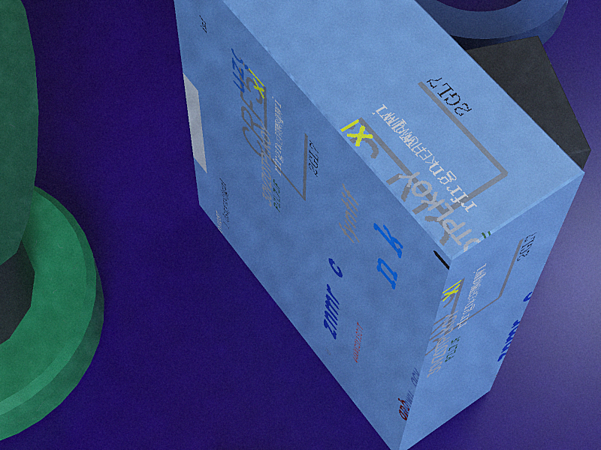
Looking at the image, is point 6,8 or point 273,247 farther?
point 273,247

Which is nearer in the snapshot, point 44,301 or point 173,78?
point 44,301

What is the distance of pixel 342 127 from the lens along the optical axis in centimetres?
37.6

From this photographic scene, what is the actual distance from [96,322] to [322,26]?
0.207m

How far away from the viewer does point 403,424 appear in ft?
1.594

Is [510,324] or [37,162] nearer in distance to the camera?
[510,324]

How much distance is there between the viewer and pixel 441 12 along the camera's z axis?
62.2 cm

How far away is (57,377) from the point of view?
50.9 cm

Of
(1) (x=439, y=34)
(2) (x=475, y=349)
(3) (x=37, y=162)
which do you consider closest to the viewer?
(1) (x=439, y=34)

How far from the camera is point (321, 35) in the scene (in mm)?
395

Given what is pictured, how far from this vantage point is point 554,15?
623mm

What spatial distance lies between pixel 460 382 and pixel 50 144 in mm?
258

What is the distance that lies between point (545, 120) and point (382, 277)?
0.156 meters

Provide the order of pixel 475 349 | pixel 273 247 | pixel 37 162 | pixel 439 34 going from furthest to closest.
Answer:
pixel 37 162, pixel 273 247, pixel 475 349, pixel 439 34

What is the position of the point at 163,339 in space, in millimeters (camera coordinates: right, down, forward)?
(-66, 55, 550)

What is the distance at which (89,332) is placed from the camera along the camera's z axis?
52.4 centimetres

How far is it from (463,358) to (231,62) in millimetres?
150

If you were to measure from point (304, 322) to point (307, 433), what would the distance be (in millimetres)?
52

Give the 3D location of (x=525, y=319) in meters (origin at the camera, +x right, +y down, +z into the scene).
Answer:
(0.110, 0.047, 0.558)

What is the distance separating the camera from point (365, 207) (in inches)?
15.39

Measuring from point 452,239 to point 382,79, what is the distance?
0.213 feet

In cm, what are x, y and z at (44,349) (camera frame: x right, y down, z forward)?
(-11.4, 5.6, 50.9)

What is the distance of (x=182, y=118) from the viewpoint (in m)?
0.614
